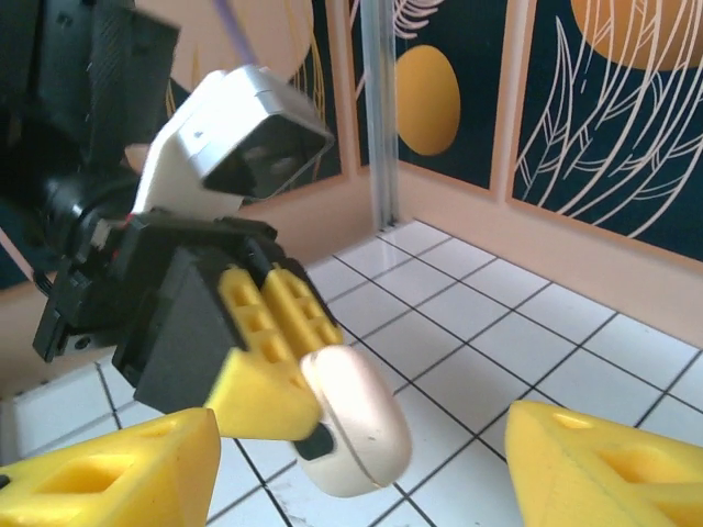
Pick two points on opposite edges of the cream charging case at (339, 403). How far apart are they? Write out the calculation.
Actual size ≈ 5.0 cm
Edges: (321, 349), (368, 490)
Apparent size = sqrt((368 - 321)^2 + (490 - 349)^2) = 149 px
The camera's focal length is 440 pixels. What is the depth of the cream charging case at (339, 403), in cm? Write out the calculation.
Depth = focal length * actual size / apparent size = 440 * 5.0 / 149 = 14.8 cm
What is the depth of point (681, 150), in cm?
46.8
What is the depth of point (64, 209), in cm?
18.9
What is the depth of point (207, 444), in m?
0.088
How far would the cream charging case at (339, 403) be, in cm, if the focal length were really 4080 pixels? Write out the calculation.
Depth = focal length * actual size / apparent size = 4080 * 5.0 / 149 = 136.9 cm
